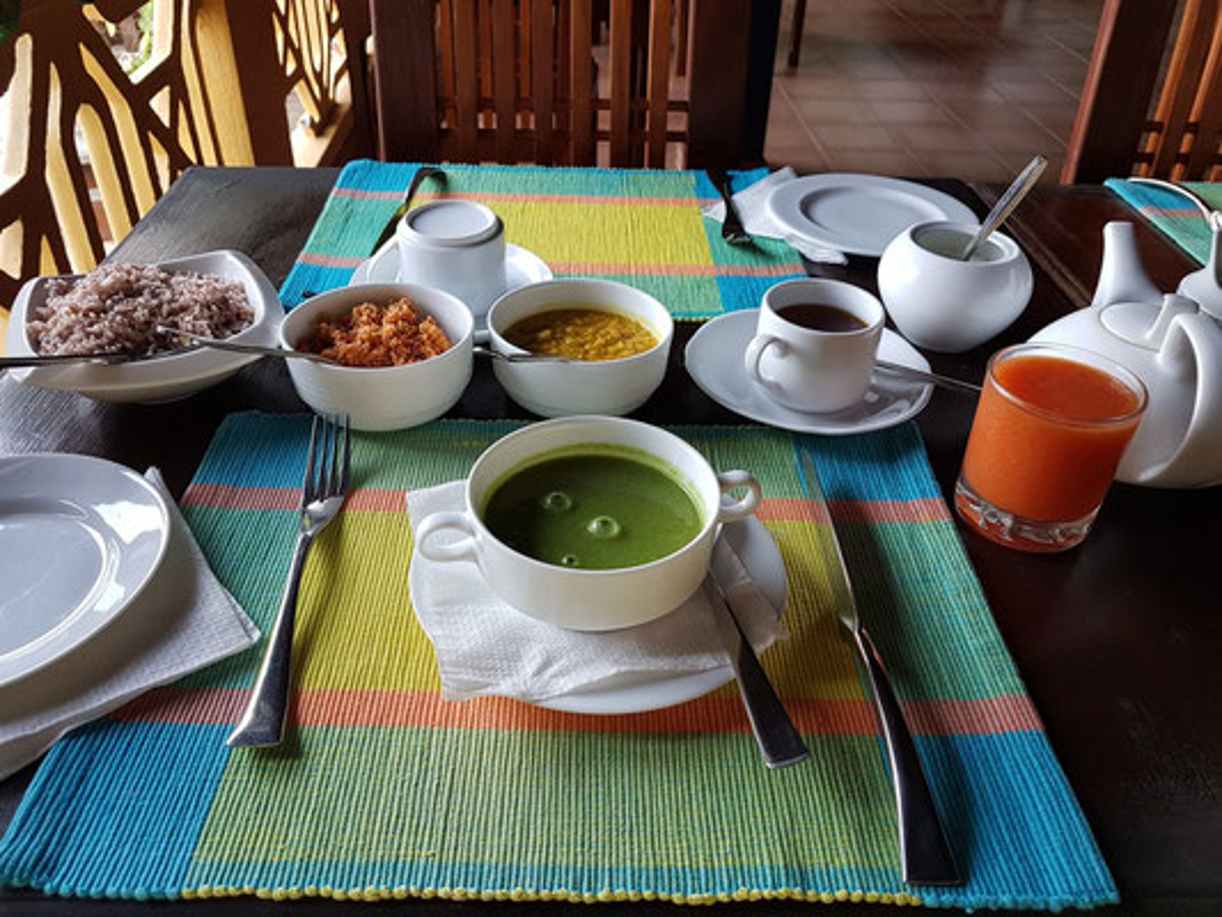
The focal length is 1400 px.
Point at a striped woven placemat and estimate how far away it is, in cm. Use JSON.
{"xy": [565, 230], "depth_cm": 109.5}
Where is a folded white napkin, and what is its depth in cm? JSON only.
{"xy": [546, 647], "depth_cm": 65.4}
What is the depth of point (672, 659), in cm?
65.0
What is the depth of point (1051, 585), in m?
0.736
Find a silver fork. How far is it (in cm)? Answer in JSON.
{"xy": [310, 526], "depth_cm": 75.3}
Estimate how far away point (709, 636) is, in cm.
66.5
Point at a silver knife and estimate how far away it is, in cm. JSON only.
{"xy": [897, 734], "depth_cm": 63.4}
